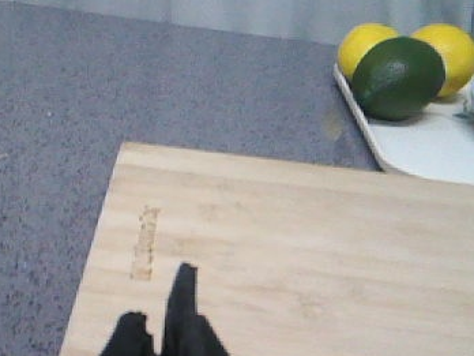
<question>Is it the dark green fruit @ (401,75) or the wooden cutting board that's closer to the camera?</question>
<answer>wooden cutting board</answer>
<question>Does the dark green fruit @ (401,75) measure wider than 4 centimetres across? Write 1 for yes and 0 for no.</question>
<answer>1</answer>
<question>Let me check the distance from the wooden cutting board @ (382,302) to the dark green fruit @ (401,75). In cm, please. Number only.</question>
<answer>27.9</answer>
